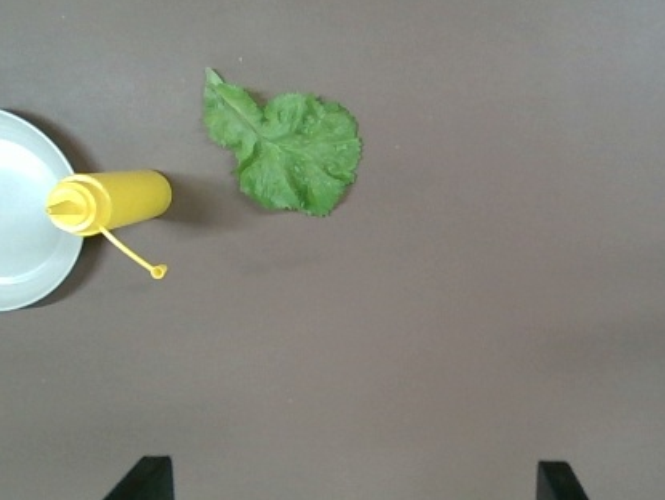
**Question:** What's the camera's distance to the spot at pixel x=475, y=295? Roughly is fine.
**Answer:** Close to 615 mm.

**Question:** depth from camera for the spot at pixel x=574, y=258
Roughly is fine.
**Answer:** About 598 mm.

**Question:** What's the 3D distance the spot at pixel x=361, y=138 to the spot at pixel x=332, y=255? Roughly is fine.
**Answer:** 119 mm

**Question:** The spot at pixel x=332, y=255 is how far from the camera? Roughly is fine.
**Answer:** Depth: 623 mm.

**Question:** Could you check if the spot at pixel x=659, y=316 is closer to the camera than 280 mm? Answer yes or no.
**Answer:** no

